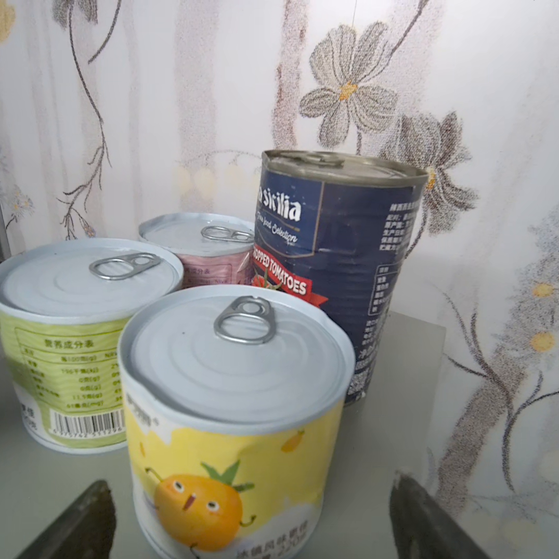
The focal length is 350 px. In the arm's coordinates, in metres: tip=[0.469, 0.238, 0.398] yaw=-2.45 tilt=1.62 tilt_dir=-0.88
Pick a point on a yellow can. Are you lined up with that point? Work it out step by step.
Yellow can: at (231, 432)
Going straight down, the gripper lands at: (248, 500)
Gap right in the picture ≈ -0.006 m
Gap up in the picture ≈ -0.001 m
Picture right, in the arm's axes = (cos(yaw), sin(yaw)) = (cos(-2.45), sin(-2.45)) = (-0.770, -0.638)
Picture up, in the arm's axes = (-sin(yaw), cos(yaw)) = (0.638, -0.770)
Move = gap right × picture right + gap up × picture up = -0.006 × (-0.770, -0.638) + (-0.001) × (0.638, -0.770) = (0.004, 0.005) m
Target = tip + move = (0.469, 0.238) + (0.004, 0.005) = (0.473, 0.243) m
Length of the move = √(0.004² + 0.005²) = 0.006 m
Lined up (within 0.02 m)? 0.006 < 0.02, so yes
